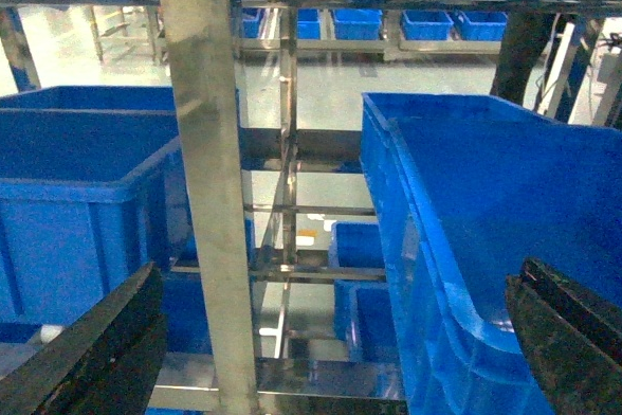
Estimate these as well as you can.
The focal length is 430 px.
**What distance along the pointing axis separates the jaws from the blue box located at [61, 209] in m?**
0.26

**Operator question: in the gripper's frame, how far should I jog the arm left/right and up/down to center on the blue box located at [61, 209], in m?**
left: 0.24 / down: 0.17

